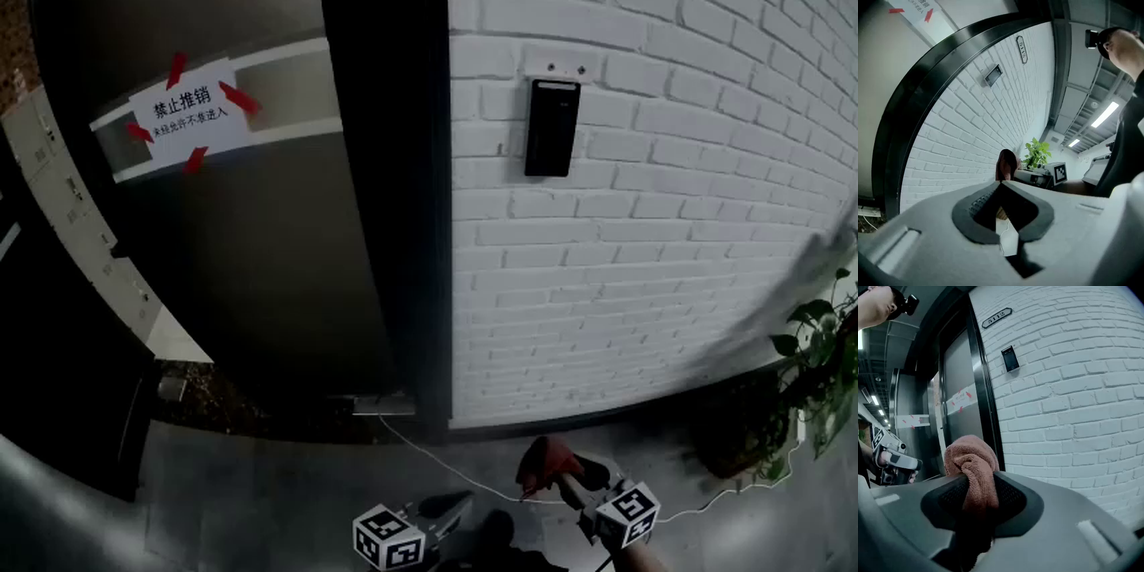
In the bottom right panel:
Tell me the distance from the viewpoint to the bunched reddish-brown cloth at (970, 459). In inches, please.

3.6 in

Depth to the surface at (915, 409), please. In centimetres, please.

130.6 cm

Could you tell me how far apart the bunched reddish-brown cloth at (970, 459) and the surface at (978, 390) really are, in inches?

19.5 in

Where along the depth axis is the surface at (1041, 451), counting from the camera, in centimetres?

41.4 cm

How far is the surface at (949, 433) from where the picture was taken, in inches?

43.4 in

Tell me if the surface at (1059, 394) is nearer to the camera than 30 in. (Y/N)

Y

